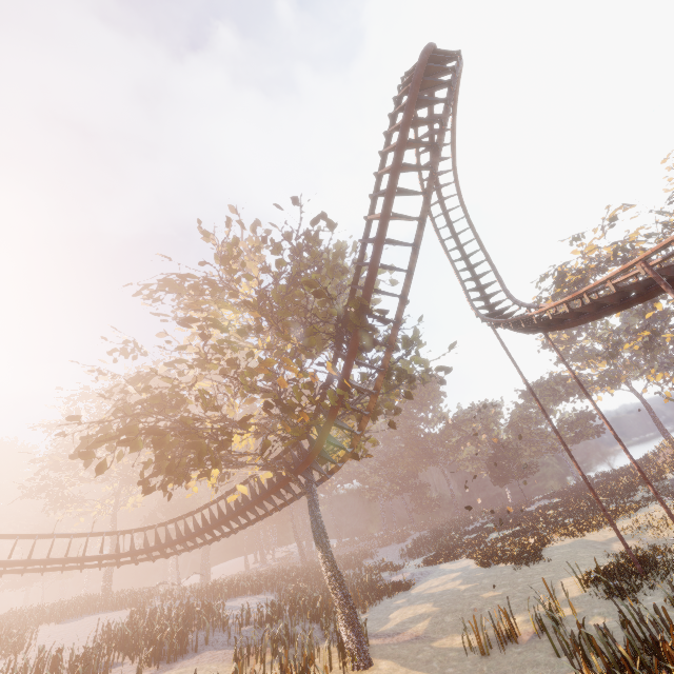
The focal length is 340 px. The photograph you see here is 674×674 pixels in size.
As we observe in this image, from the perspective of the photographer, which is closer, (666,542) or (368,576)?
(666,542)

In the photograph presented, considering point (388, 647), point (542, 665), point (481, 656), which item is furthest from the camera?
point (388, 647)

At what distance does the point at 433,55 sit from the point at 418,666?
2217 cm

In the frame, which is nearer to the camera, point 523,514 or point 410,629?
point 410,629

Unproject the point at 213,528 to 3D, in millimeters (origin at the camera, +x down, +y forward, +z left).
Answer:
(11069, 19516, 7166)

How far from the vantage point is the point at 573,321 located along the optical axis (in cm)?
1339

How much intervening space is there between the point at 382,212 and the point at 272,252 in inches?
232

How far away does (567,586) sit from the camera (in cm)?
1473

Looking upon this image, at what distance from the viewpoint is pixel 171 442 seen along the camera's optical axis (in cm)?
1226

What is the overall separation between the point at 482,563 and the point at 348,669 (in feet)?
48.0

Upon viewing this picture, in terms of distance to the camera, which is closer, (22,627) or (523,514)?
(22,627)

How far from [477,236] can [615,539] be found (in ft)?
66.1

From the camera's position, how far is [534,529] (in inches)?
1145

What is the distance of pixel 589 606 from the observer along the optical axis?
480 inches

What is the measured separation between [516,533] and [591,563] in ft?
46.0

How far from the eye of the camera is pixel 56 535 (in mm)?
21062

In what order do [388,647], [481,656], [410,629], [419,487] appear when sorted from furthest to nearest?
1. [419,487]
2. [410,629]
3. [388,647]
4. [481,656]

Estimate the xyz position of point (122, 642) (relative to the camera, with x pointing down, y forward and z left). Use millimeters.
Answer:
(15348, 16906, 10751)

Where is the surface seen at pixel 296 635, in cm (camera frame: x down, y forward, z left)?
(1229, 1388, 167)

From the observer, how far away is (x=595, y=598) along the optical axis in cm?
1253

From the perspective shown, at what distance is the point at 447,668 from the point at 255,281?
62.0 feet

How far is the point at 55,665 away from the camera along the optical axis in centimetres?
1345

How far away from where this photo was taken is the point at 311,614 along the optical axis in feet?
64.1
